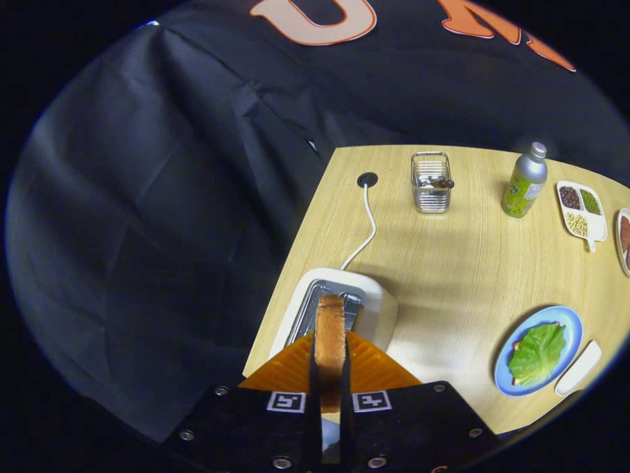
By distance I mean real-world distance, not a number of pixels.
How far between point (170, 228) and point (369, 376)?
670mm

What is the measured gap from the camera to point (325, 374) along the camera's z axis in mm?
93

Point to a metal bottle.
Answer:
(525, 182)

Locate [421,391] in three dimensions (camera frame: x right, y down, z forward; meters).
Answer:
(0.040, 0.069, 0.059)

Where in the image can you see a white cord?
(366, 203)

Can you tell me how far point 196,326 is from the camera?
582mm

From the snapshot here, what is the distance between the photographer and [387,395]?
0.06 metres

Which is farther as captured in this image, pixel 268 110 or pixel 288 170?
pixel 288 170

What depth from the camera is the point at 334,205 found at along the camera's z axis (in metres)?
0.57

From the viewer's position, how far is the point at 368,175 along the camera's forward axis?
22.21 inches

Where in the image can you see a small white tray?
(579, 368)

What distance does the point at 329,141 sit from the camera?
88.3 cm

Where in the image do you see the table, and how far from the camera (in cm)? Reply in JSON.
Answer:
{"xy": [460, 274], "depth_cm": 34.1}

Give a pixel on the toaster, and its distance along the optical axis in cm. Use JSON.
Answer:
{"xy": [365, 308], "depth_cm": 24.2}

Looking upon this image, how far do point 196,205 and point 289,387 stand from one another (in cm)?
70.0

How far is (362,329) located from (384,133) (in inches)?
30.23

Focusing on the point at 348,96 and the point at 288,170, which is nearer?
the point at 348,96

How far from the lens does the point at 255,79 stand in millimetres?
592

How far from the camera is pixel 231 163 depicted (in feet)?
2.54

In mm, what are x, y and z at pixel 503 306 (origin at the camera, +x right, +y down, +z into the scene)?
(325, 138, 268)

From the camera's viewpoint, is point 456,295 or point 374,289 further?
point 456,295

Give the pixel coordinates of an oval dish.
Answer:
[629,243]
